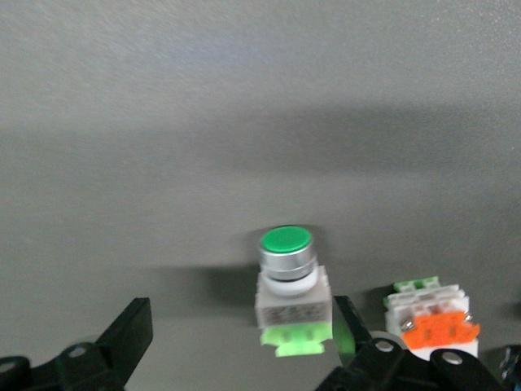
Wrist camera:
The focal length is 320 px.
Given the green-block button near <286, 239>, is the orange block near <442, 329> down or up from it in the picture?
down
Pretend the robot grabs the green-block button near <286, 239> and brings it to the orange block near <442, 329>. Does the gripper carry it left or right in the frame?
right
